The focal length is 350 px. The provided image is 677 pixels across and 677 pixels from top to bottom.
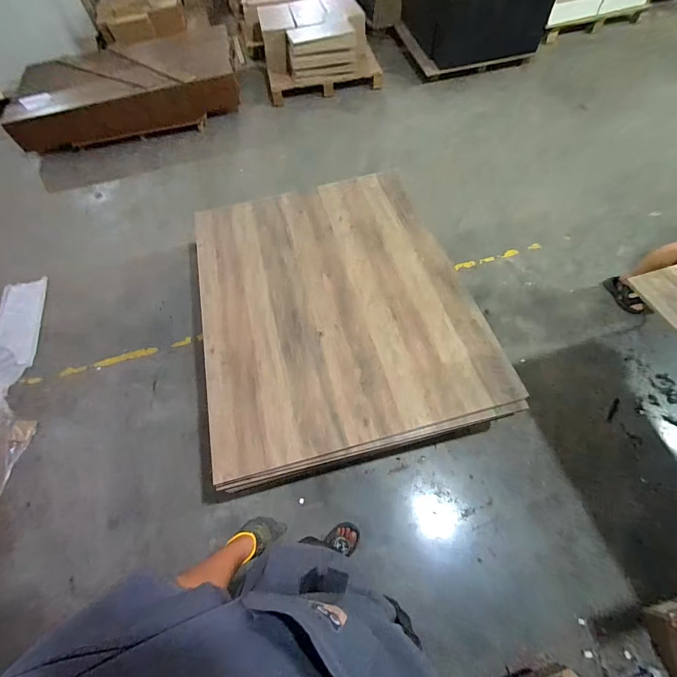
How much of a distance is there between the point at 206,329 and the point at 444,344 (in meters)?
1.013

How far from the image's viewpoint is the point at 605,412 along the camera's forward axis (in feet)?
5.593

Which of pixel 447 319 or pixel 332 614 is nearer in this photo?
pixel 332 614

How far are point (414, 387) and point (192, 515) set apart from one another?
114.8 centimetres

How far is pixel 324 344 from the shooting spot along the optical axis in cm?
146.9

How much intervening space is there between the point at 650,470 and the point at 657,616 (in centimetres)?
61.2

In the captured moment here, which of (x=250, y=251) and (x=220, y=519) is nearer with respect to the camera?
(x=220, y=519)

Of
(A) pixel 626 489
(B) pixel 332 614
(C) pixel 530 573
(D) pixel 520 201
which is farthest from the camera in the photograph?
(D) pixel 520 201

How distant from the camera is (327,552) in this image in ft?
1.942

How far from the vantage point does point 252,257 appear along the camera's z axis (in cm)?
171.2

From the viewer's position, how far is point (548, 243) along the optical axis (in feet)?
6.889

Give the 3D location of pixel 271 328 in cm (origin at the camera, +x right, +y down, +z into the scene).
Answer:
(-29.4, -4.5, 151.5)

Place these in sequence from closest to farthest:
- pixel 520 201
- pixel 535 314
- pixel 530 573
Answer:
pixel 530 573
pixel 535 314
pixel 520 201

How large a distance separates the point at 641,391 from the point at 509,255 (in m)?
0.990

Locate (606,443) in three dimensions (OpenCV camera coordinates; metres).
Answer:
(1.297, 0.511, 1.682)

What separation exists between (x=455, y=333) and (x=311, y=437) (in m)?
0.719

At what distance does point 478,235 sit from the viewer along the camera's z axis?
2.162 meters

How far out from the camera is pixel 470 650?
1281mm

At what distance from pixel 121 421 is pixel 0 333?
3.605 feet

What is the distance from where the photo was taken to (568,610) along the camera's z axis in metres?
1.317

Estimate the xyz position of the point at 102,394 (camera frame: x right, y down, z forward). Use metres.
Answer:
(-1.267, 0.301, 1.860)

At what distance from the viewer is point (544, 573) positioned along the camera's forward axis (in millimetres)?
1388

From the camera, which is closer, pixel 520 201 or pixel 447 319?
pixel 447 319
